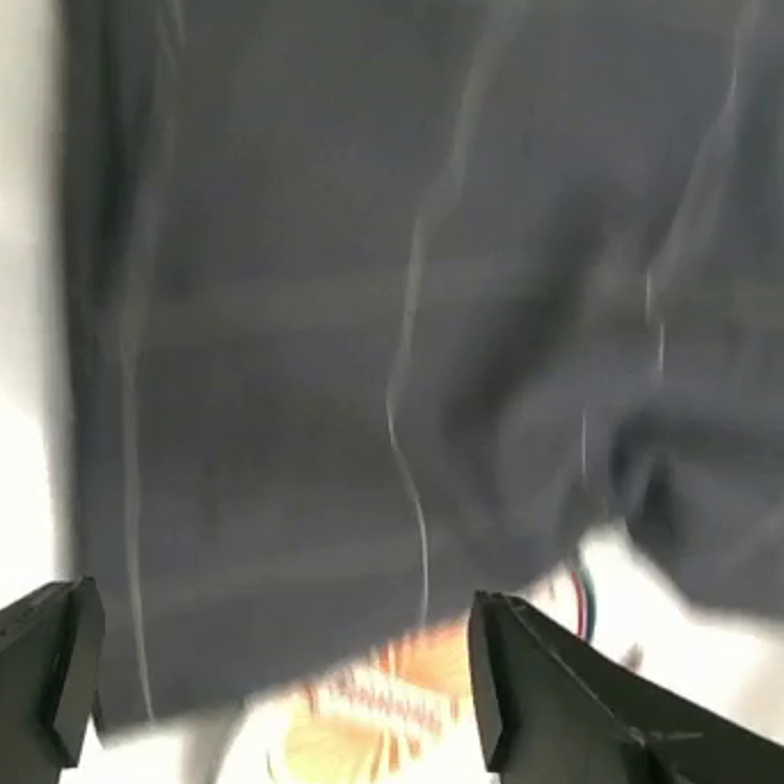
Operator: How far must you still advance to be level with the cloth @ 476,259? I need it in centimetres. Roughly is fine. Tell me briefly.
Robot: The axial distance from the jaws to the cloth @ 476,259 is 16 cm.
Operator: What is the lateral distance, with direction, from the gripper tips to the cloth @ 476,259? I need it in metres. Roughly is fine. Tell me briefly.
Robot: Relative to the jaws, the side-to-side position of the cloth @ 476,259 is 0.05 m right.
